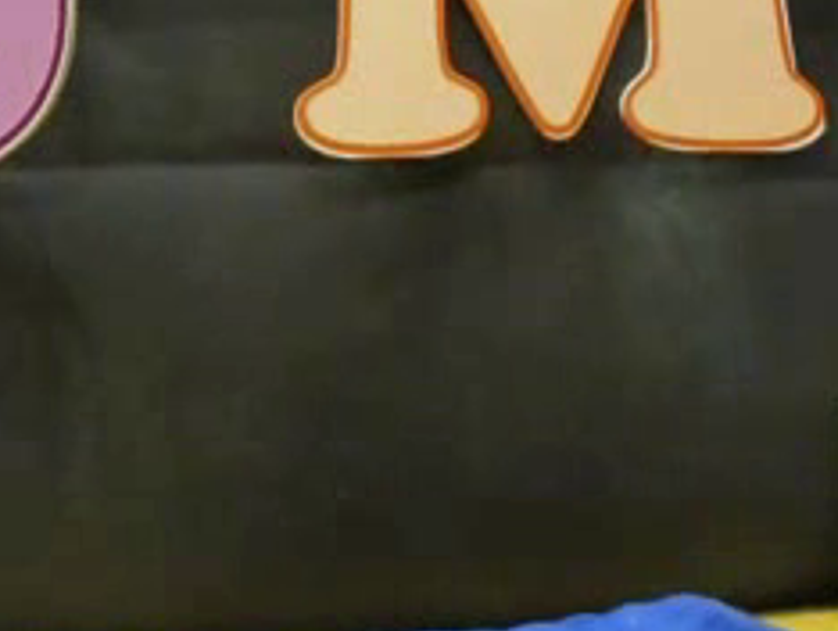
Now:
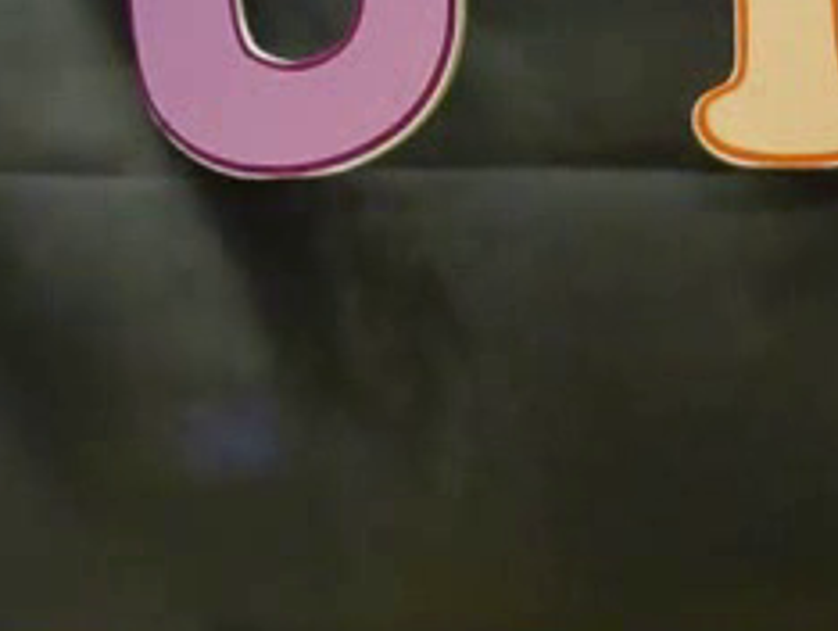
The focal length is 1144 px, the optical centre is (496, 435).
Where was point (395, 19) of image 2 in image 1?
[14, 27]
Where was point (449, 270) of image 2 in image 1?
[72, 265]
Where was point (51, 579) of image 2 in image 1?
out of view
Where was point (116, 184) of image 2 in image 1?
out of view
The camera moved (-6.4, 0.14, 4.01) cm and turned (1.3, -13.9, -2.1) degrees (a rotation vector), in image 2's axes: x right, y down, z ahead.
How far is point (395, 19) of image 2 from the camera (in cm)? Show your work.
Same point in image 1: (14, 27)
Lens distortion: too large to triangulate
Estimated depth ≈ 63.4 cm
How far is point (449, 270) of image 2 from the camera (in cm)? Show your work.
Same point in image 1: (72, 265)
Lens distortion: too large to triangulate
Estimated depth ≈ 66.0 cm
